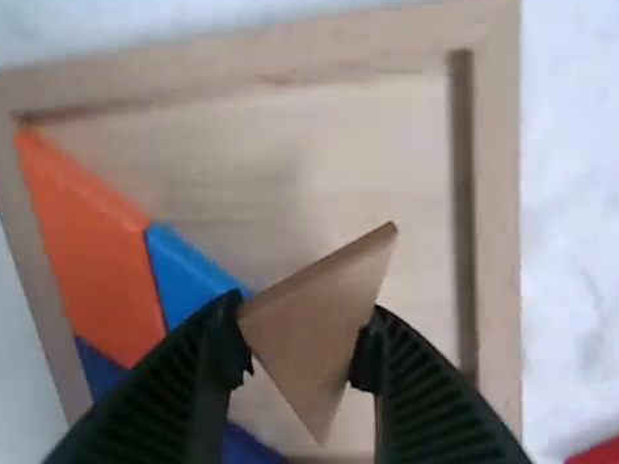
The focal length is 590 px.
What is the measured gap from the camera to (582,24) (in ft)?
0.432

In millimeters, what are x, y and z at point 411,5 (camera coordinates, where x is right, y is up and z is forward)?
(22, 49, 131)

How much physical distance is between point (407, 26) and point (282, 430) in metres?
0.116

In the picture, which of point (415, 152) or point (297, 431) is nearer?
point (415, 152)

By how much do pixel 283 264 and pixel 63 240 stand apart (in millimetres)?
59

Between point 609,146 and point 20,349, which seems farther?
point 20,349

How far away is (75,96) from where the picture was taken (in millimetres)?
145

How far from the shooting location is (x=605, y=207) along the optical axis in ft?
0.457

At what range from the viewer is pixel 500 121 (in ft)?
0.428

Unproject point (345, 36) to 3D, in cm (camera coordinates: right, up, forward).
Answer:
(0.8, 4.3, 13.2)

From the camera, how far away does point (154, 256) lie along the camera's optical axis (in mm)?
158

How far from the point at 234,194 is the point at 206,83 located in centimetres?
2.8

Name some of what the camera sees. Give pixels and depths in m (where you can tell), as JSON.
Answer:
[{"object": "tan triangle", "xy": [324, 294]}, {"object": "square wooden tray", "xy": [239, 53], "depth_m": 0.137}]

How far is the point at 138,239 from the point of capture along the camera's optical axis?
158mm

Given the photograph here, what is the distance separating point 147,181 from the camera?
15.5 cm

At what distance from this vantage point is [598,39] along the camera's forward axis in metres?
0.131

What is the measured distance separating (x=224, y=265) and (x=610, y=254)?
9.8 centimetres
